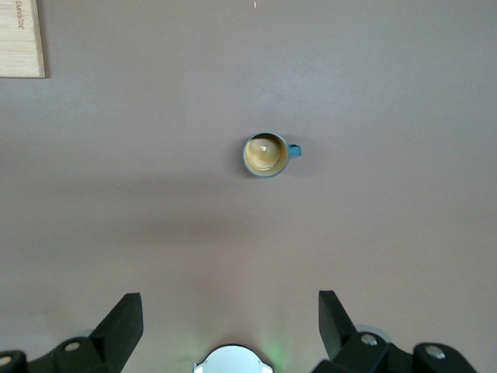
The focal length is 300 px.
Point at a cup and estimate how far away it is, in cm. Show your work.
Pixel: (268, 153)
Endpoints: (248, 170), (283, 139)
Span in pixels = sqrt((283 - 248)^2 + (170 - 139)^2) = 47 px
Physical span: about 9.1 cm
Depth = focal length * physical span / span in pixels = 300 * 9.1 / 47 = 58.1 cm
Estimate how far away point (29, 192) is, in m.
0.638
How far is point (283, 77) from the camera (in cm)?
58.8
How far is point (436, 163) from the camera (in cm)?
62.0
